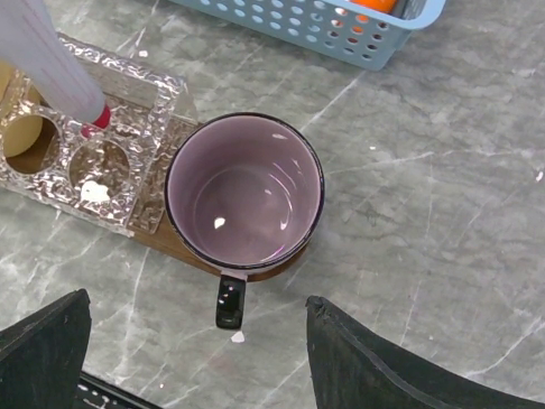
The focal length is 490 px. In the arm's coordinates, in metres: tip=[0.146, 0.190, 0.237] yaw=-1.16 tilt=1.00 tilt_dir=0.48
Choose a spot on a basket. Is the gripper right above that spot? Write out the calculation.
Basket: pixel (271, 5)
Going straight down, the gripper lands at: (226, 305)
Offset right in the image: about 0.030 m
Offset up in the image: about 0.214 m
Image right, in the arm's axes = (cos(yaw), sin(yaw)) = (cos(-1.16), sin(-1.16)) = (0.399, -0.917)
Image up, in the arm's axes = (-sin(yaw), cos(yaw)) = (0.917, 0.399)
Move = offset right * image right + offset up * image up = 0.030 * (0.399, -0.917) + 0.214 * (0.917, 0.399) = (0.208, 0.058) m
New position = tip + move = (0.146, 0.190) + (0.208, 0.058) = (0.354, 0.248) m
Length of the move = sqrt(0.208^2 + 0.058^2) = 0.216 m
Lined up (within 0.02 m)? 0.216 >= 0.02, so no
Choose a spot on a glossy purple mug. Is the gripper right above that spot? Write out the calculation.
Glossy purple mug: pixel (245, 173)
Going straight down, the gripper lands at: (226, 305)
Offset right in the image: about 0.009 m
Offset up in the image: about 0.091 m
Image right, in the arm's axes = (cos(yaw), sin(yaw)) = (cos(-1.16), sin(-1.16)) = (0.399, -0.917)
Image up, in the arm's axes = (-sin(yaw), cos(yaw)) = (0.917, 0.399)
Move = offset right * image right + offset up * image up = 0.009 * (0.399, -0.917) + 0.091 * (0.917, 0.399) = (0.087, 0.028) m
New position = tip + move = (0.146, 0.190) + (0.087, 0.028) = (0.233, 0.218) m
Length of the move = sqrt(0.087^2 + 0.028^2) = 0.091 m
Lined up (within 0.02 m)? 0.091 >= 0.02, so no
